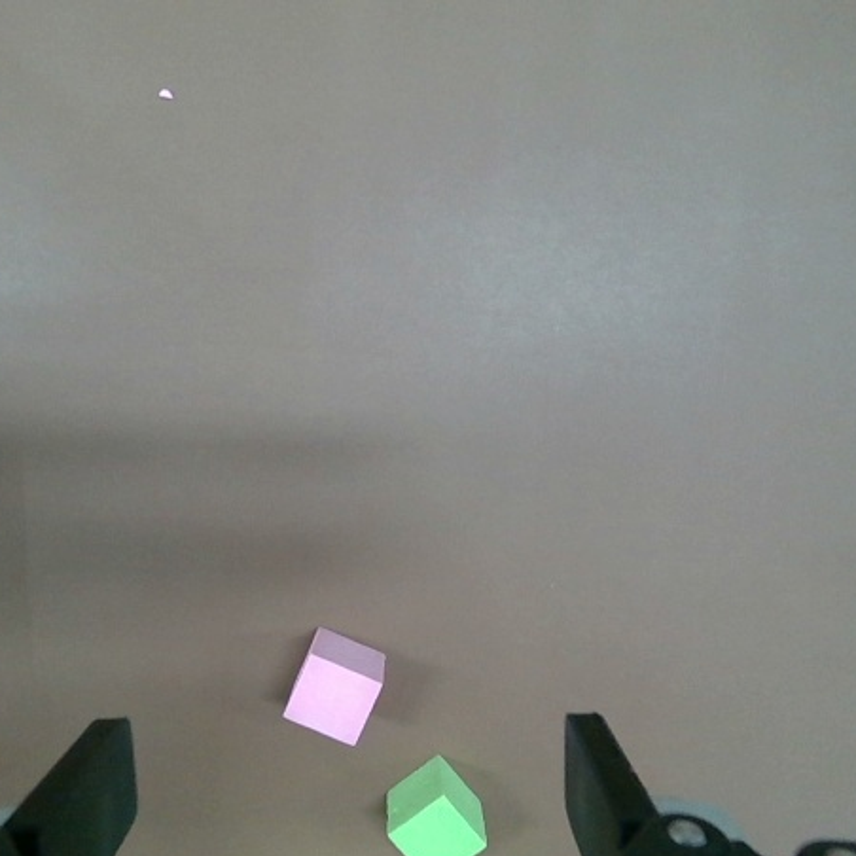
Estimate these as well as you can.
Input: For a two-finger grasp, how wide is the pink block at x=339, y=682? Answer in cm. Roughly is fine.
Output: Roughly 6 cm
Input: What's the depth of the green cube in this frame? Answer in cm. Roughly is fine.
Output: Roughly 59 cm
